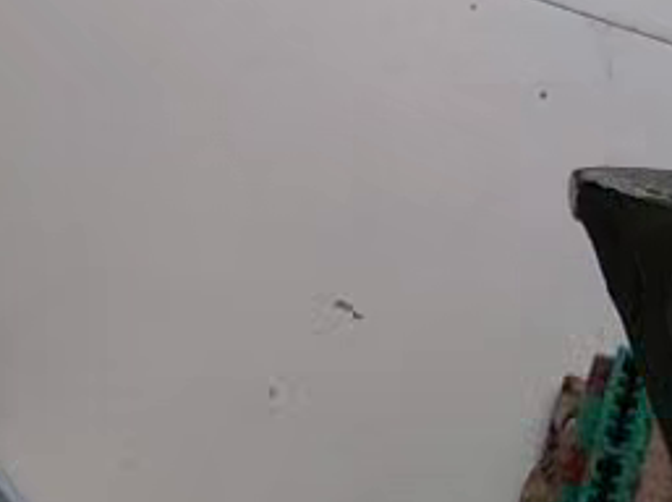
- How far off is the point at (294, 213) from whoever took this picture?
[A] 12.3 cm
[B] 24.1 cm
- [B]
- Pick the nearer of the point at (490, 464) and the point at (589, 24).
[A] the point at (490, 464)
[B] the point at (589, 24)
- [A]
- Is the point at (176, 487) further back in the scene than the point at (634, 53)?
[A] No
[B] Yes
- [A]
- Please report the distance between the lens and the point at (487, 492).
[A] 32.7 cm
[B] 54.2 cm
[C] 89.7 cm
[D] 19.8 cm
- [D]
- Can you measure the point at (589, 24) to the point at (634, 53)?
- 1.5 cm.
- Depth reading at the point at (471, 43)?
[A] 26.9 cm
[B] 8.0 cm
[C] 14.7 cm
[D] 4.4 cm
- [A]
